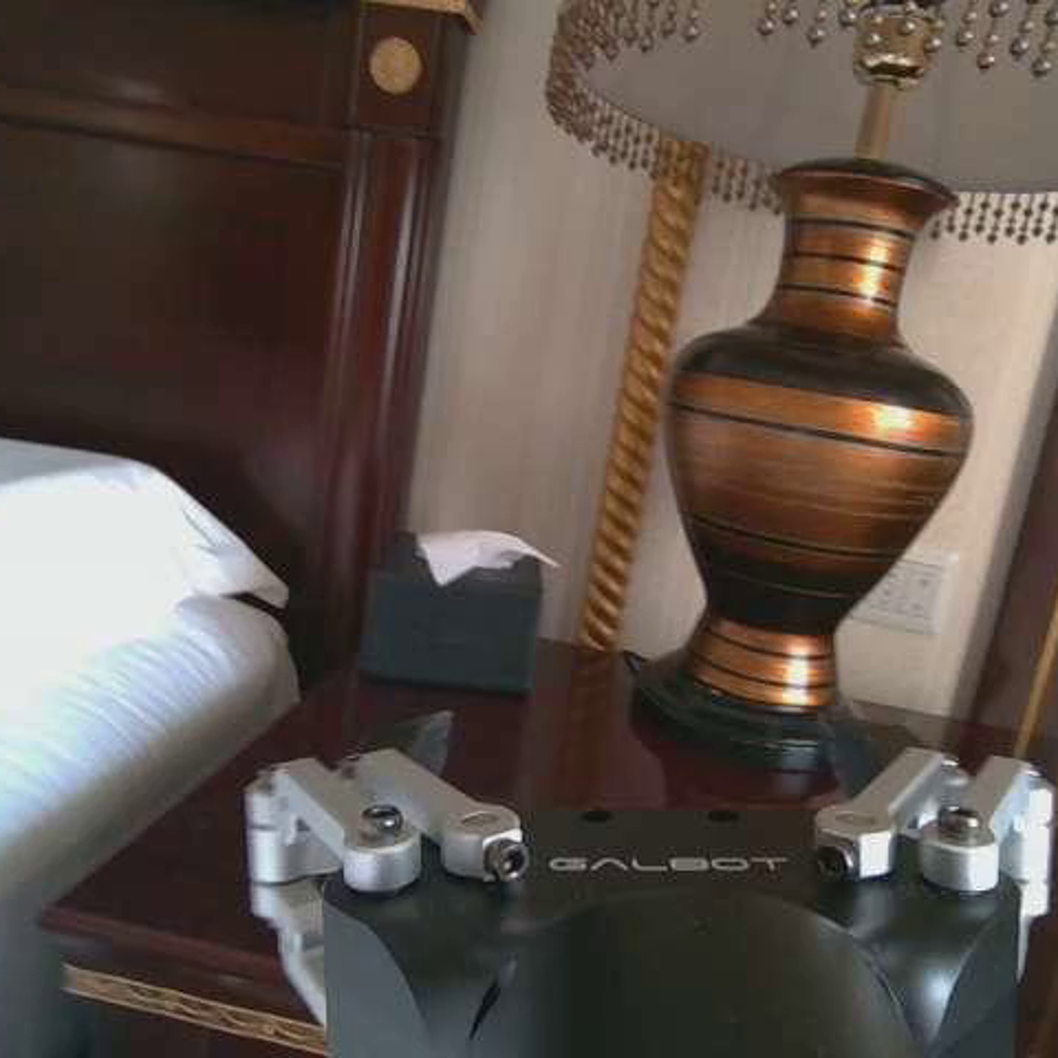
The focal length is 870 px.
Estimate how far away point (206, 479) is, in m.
0.887
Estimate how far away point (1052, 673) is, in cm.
85.2
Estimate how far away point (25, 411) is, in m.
0.882
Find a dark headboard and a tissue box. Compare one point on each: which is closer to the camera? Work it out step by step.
Dark headboard: at (173, 199), depth ≈ 81.4 cm
Tissue box: at (466, 633), depth ≈ 68.5 cm
Compare the depths: 68.5 < 81.4
Closer: tissue box
